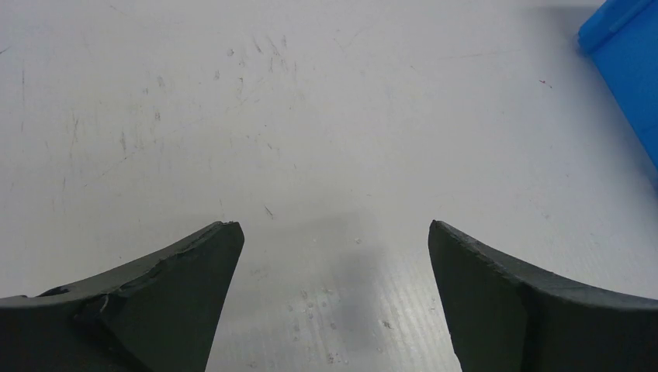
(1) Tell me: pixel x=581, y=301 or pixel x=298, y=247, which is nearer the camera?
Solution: pixel x=581, y=301
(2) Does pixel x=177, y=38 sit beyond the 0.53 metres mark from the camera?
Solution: Nope
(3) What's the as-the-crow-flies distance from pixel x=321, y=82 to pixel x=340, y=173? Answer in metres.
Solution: 0.079
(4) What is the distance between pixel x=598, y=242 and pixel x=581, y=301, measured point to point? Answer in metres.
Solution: 0.226
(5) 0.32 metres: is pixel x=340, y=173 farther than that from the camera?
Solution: Nope
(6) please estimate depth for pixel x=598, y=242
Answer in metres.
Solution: 0.238
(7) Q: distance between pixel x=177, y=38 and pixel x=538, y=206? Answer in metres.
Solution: 0.303
